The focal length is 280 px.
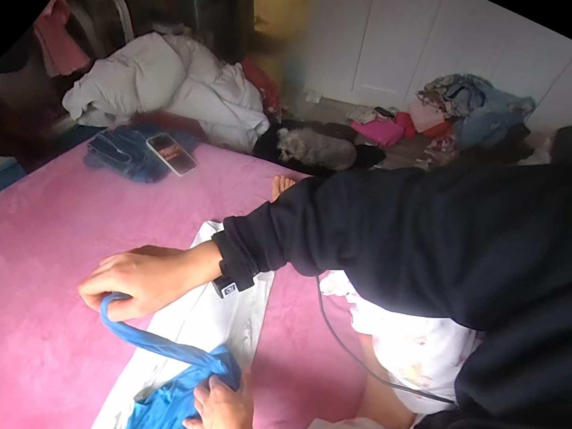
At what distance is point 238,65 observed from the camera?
5.153 feet

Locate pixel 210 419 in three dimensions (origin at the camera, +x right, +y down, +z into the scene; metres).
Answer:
(-0.115, 0.314, 0.433)

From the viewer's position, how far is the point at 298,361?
1.834 ft

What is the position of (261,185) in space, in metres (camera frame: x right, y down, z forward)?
(-0.076, -0.090, 0.875)

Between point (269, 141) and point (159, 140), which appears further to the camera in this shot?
point (269, 141)

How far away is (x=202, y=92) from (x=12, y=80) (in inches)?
26.32

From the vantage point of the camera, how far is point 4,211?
728mm

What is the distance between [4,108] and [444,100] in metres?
2.02

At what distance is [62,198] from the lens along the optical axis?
2.571 feet

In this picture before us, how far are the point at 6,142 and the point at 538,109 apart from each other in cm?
246.4

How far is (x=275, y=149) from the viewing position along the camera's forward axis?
4.784 feet

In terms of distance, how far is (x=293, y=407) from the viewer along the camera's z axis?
20.04 inches

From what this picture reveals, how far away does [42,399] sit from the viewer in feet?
1.60

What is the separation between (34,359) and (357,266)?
2.043 feet

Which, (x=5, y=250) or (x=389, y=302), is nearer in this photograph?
(x=389, y=302)

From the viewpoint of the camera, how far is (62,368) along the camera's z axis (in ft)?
1.71

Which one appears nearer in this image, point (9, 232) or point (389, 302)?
point (389, 302)

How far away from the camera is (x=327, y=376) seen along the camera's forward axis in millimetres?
548

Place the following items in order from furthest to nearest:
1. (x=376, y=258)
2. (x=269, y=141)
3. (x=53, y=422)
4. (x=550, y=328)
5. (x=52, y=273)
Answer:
(x=269, y=141) → (x=52, y=273) → (x=53, y=422) → (x=376, y=258) → (x=550, y=328)

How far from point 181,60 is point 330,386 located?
141.0 cm

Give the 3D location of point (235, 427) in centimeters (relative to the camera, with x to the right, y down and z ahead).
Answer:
(-7.2, 30.6, 40.6)

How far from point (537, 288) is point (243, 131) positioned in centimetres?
138.2

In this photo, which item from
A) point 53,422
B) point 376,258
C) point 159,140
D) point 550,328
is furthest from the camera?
point 159,140
